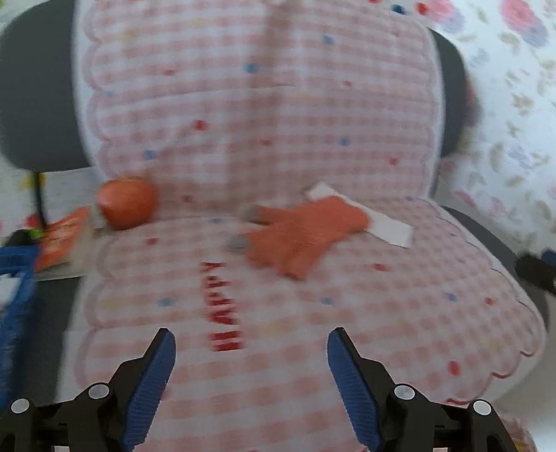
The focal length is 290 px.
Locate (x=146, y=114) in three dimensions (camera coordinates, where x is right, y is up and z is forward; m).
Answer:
(-0.158, 0.144, 0.316)

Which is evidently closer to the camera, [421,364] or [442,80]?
[421,364]

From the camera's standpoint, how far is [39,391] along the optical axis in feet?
0.471

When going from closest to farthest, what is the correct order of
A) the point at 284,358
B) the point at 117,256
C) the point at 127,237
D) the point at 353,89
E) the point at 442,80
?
the point at 284,358 < the point at 117,256 < the point at 127,237 < the point at 353,89 < the point at 442,80

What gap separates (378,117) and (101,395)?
47.6 centimetres

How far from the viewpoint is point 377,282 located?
11.57 inches

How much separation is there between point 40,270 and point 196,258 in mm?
186

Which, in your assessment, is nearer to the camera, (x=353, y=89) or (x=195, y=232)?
(x=195, y=232)

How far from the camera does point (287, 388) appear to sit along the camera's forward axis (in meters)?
0.186

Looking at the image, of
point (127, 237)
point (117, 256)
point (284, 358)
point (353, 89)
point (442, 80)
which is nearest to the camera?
point (284, 358)

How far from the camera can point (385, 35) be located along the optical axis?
0.377 metres

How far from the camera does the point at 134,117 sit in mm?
312

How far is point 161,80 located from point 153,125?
0.060 m

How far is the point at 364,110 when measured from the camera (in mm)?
412

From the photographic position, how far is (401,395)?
0.220ft

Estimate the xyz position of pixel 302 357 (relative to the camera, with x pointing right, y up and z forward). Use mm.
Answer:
(21, -101, 207)

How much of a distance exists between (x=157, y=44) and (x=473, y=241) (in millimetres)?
548

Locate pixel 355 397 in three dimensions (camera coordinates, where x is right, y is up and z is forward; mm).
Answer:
(26, -54, 78)

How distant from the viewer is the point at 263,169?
413 millimetres

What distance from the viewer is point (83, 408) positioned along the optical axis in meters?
0.053

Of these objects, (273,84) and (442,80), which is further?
(442,80)

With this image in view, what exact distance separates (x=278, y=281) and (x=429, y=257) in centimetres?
22.8

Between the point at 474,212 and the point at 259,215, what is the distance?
629 mm
